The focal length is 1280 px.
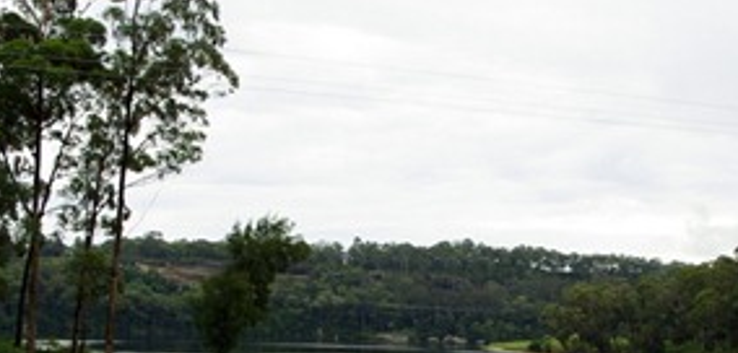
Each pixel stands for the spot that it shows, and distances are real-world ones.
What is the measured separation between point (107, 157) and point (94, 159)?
614mm

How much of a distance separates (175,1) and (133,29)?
2.29m

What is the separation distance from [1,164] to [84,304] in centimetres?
988

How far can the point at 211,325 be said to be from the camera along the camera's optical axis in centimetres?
6298

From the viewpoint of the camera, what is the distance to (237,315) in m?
62.5

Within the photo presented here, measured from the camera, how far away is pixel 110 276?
5851cm

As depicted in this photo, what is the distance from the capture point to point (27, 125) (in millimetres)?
59639

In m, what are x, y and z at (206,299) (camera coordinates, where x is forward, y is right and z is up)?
(62.73, -7.90, -6.04)

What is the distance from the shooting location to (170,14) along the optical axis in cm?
5901

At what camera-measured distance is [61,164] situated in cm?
5996

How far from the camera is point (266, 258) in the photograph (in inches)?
2517

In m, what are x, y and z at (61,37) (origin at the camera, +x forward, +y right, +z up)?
(57.04, -13.43, 6.06)

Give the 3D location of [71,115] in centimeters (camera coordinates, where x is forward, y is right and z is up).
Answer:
(5939, -1356, 276)

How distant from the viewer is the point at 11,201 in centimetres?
5713

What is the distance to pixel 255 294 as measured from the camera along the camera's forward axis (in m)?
64.0
